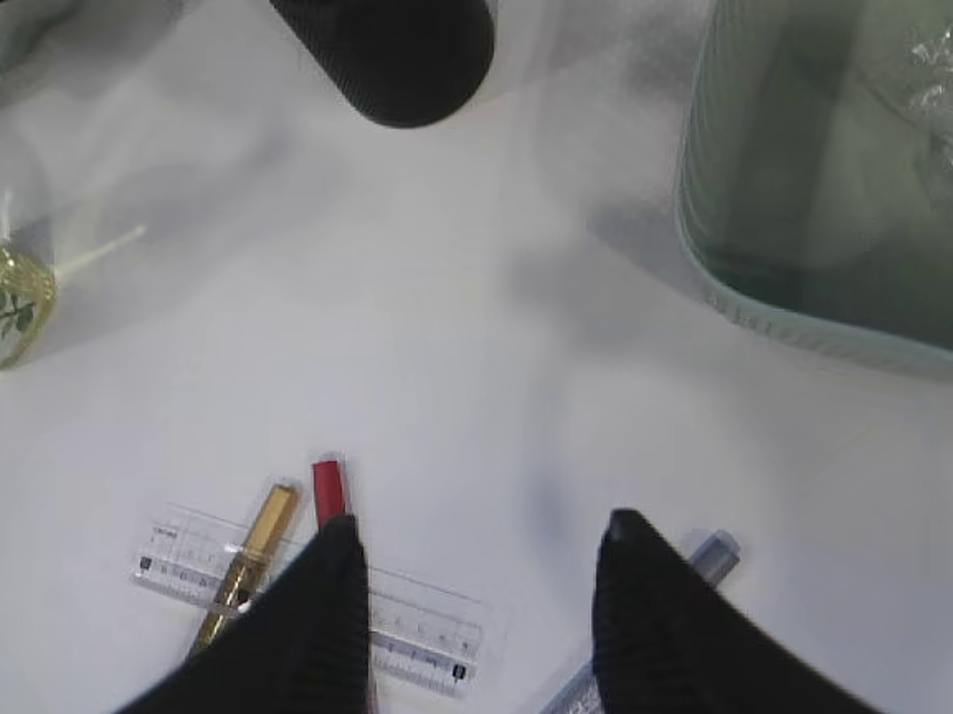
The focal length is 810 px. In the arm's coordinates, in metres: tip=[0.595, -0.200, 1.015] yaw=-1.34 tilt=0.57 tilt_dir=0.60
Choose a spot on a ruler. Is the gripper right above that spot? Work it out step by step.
Ruler: at (431, 628)
Going straight down, the gripper lands at: (588, 475)
Offset right in the image ≈ -0.067 m
Offset up in the image ≈ -0.064 m
Image right, in the arm's axes = (cos(yaw), sin(yaw)) = (cos(-1.34), sin(-1.34)) = (0.229, -0.973)
Image up, in the arm's axes = (-sin(yaw), cos(yaw)) = (0.973, 0.229)
Move = offset right · image right + offset up · image up = -0.067 · (0.229, -0.973) + (-0.064) · (0.973, 0.229) = (-0.078, 0.051) m
New position = tip + move = (0.595, -0.200) + (-0.078, 0.051) = (0.517, -0.149) m
Length of the move = √((-0.078)² + 0.051²) = 0.093 m
Lined up (within 0.02 m)? 0.093 ≥ 0.02, so no
